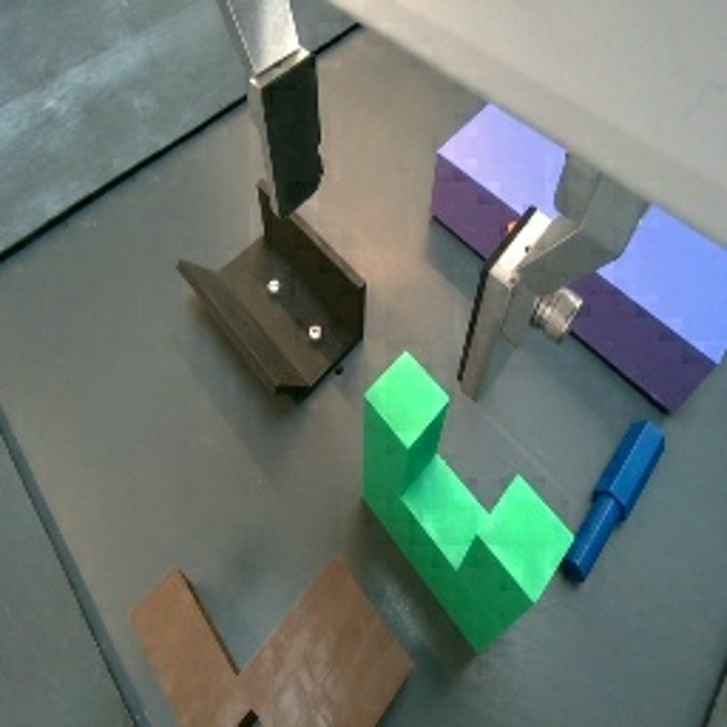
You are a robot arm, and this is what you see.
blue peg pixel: <617, 498>
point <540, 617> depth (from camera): 26.7 cm
